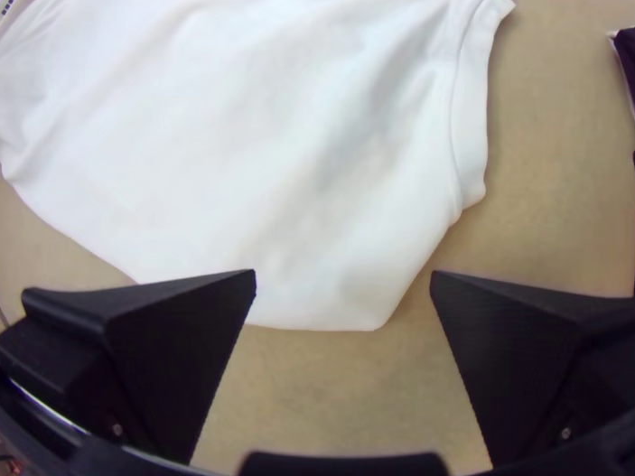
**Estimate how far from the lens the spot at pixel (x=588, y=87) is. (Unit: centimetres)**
15.0cm.

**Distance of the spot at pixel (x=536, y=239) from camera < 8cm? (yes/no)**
No.

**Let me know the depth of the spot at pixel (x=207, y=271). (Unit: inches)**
6.5in.

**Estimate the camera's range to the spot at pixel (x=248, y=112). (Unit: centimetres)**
15.6cm.

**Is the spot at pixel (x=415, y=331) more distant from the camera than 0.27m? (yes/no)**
No.

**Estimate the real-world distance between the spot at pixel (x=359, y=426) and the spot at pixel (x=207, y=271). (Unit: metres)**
0.138m.

